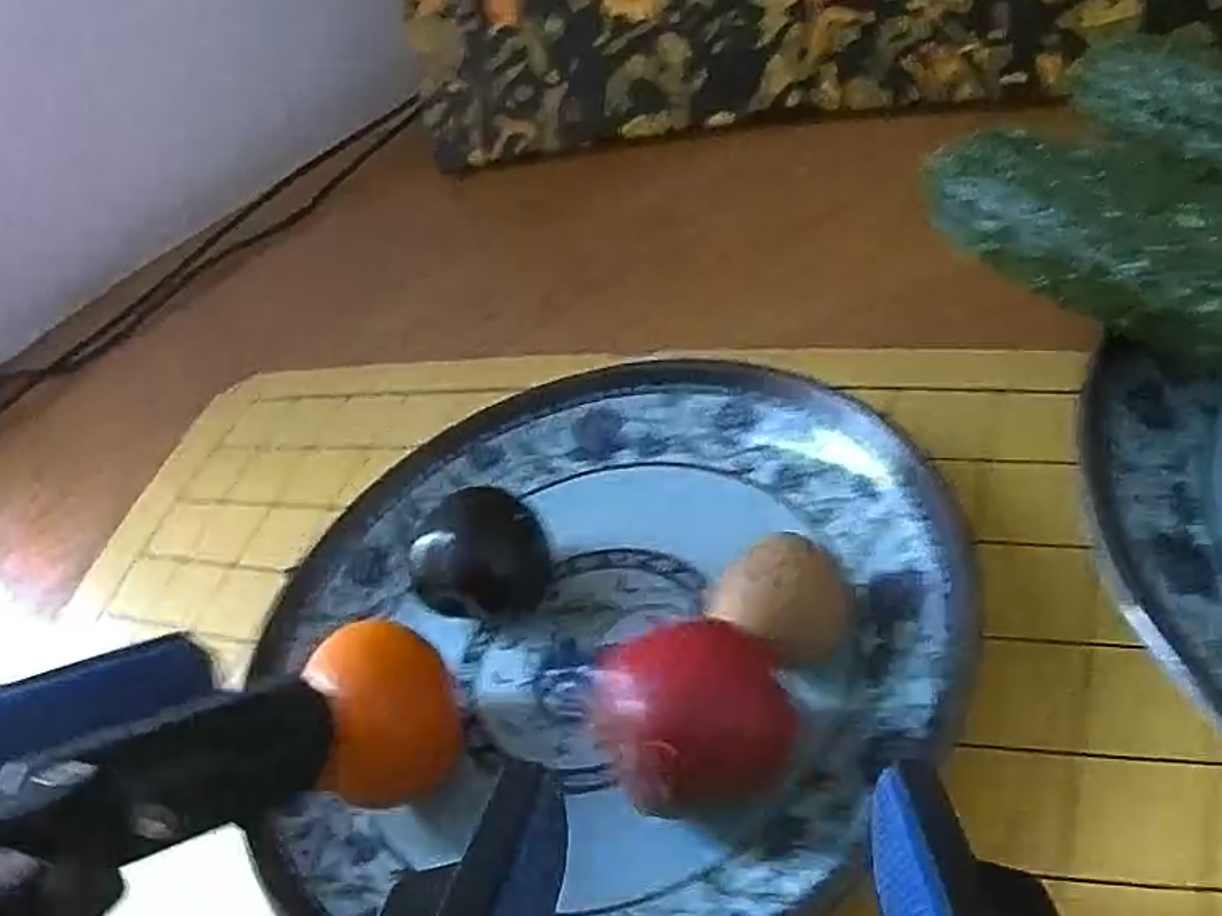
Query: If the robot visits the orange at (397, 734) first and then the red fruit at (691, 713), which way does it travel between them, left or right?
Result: right
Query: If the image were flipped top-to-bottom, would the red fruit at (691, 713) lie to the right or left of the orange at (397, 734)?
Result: right
